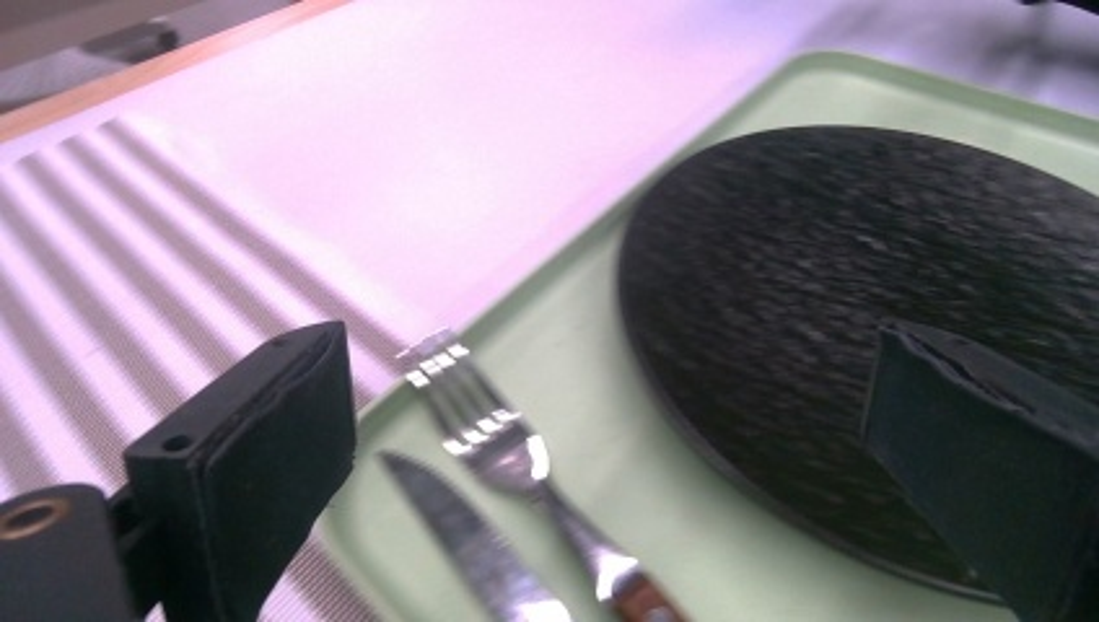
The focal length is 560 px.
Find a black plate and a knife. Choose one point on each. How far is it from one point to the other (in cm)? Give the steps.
Black plate: at (817, 229), depth: about 23.3 cm
Knife: at (514, 594), depth: about 16.0 cm
Difference across the image: about 16.7 cm
Depth difference = 23.3 - 16.0 = 7.3 cm
Straight-line distance = sqrt(difference across the image^2 + depth difference^2) = sqrt(16.7^2 + 7.3^2) = 18.2 cm
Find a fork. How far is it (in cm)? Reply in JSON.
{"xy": [491, 439], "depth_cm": 19.2}
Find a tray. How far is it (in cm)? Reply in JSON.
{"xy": [745, 571], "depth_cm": 16.2}
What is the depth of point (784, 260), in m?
0.223
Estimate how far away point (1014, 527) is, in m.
0.067
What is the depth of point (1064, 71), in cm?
33.3
